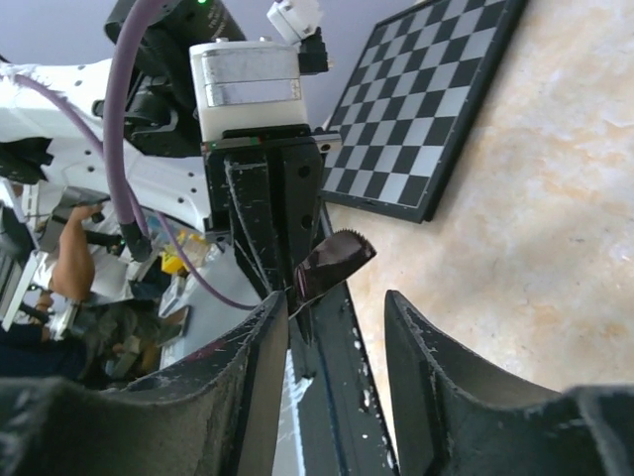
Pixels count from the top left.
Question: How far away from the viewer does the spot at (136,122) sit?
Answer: Depth: 0.326 m.

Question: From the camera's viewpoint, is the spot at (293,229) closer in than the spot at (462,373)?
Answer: no

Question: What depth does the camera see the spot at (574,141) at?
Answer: Looks like 0.339 m.

